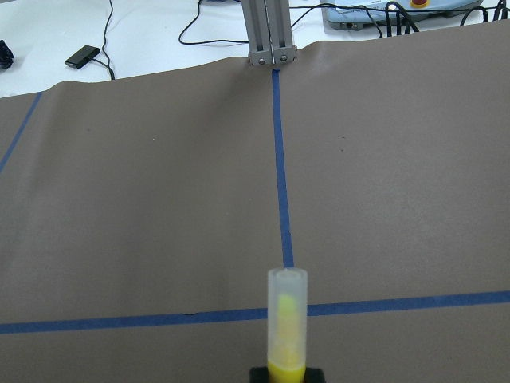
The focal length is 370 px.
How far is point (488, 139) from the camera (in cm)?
40.8
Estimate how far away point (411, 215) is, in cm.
36.9
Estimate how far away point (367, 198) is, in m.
0.390
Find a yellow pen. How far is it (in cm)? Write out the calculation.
Position in the image: (288, 283)
Endpoints: (268, 325), (306, 325)
Apparent size = 306 - 268 = 38 px
True size: about 1.6 cm
Distance = focal length * true size / apparent size = 370 * 1.6 / 38 = 15.6 cm
